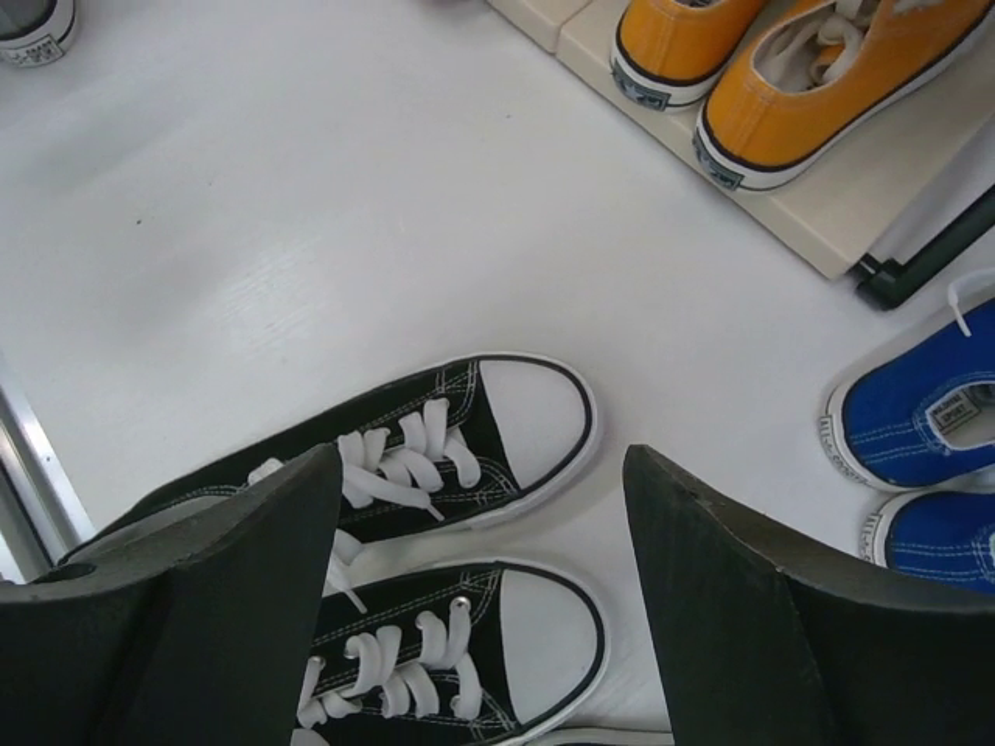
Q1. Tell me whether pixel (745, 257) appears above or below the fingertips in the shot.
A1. Above.

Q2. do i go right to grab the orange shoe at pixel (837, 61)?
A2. Yes.

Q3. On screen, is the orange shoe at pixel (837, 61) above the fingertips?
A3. Yes.

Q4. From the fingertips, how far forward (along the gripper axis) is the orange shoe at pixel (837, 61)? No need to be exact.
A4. 9 inches.

